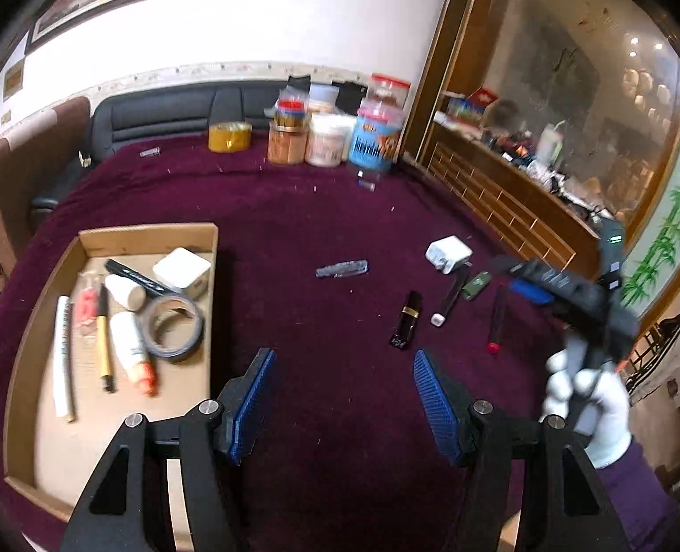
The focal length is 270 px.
Judging by eye, the surface at (288, 65) is 50 inches from the camera.
Judging by eye, the surface at (431, 136) is 53 inches from the camera.
Judging by eye, the surface at (398, 482) is 6 inches from the camera.
